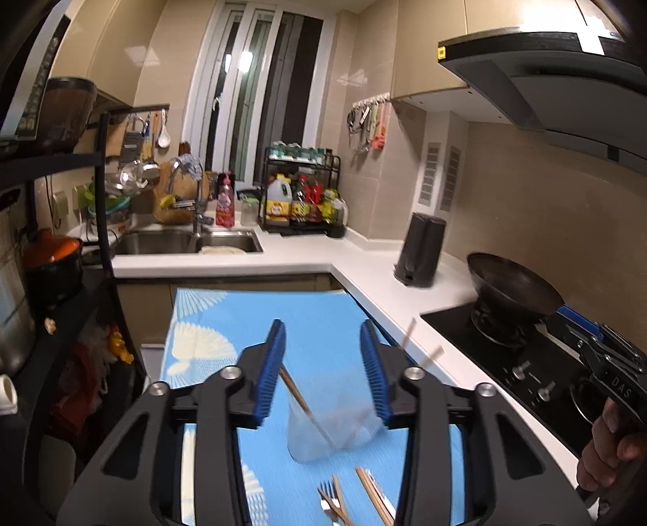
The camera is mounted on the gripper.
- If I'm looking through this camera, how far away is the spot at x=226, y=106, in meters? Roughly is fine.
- 1.12m
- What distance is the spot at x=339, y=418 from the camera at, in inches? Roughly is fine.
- 11in
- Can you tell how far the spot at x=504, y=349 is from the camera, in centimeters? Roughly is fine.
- 51cm
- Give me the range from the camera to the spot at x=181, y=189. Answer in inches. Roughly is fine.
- 37in
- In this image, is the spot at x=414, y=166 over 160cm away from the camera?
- No
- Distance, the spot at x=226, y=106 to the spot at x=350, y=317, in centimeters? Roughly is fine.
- 128cm
